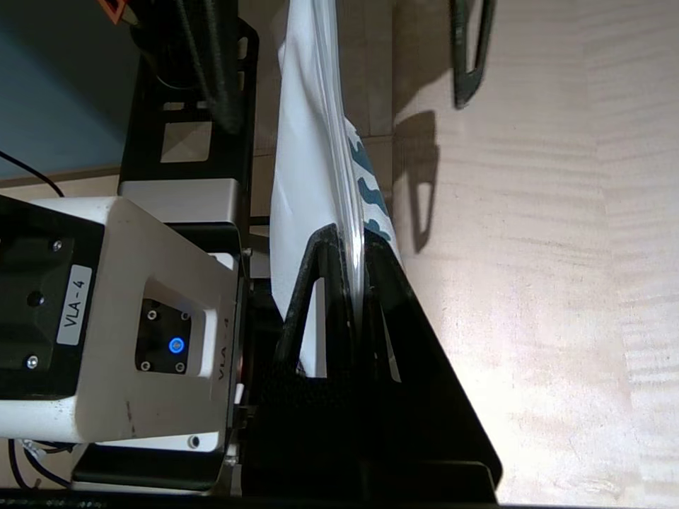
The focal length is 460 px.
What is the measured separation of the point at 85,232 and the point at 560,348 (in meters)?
0.274

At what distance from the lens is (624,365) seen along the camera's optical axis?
267mm

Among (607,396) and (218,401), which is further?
(218,401)

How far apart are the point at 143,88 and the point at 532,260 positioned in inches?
19.08

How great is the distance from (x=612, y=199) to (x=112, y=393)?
0.321m

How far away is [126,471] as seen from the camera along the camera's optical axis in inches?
16.38

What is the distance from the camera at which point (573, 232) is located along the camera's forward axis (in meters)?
0.293

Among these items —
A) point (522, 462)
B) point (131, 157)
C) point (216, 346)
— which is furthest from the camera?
point (131, 157)

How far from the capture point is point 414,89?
0.344 meters

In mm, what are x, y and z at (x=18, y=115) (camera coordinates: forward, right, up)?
(1007, -749, 325)

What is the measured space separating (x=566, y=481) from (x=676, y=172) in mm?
198

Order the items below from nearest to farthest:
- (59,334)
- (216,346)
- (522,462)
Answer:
(59,334)
(522,462)
(216,346)

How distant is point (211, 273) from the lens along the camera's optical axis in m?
0.406

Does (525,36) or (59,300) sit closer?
(59,300)

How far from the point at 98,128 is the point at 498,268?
3.633ft

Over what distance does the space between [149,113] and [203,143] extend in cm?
8.4

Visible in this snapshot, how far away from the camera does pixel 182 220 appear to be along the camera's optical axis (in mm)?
480

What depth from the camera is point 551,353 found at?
275mm

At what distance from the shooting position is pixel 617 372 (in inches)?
10.52

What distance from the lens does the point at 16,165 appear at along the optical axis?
4.093 feet

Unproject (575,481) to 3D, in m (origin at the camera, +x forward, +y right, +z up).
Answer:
(0.254, 0.127, -0.123)

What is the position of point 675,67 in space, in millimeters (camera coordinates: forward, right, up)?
(315, 221, 123)

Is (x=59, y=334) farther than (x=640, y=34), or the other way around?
(x=640, y=34)
